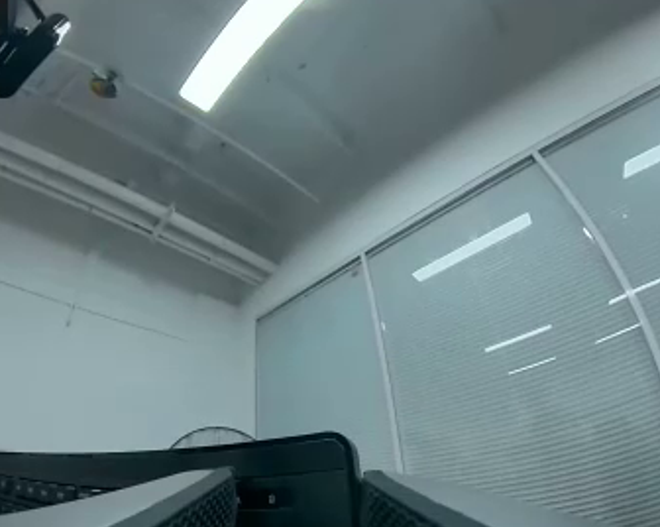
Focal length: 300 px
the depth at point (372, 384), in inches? Roughly 46.3 inches.
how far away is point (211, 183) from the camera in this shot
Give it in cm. It's roughly 191.1 centimeters from the lens.
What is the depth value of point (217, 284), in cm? Its depth is about 199.7 centimeters.
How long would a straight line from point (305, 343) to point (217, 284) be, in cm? I get 85.8 centimeters.
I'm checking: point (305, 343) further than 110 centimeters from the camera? Yes.
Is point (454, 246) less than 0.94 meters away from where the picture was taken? No.
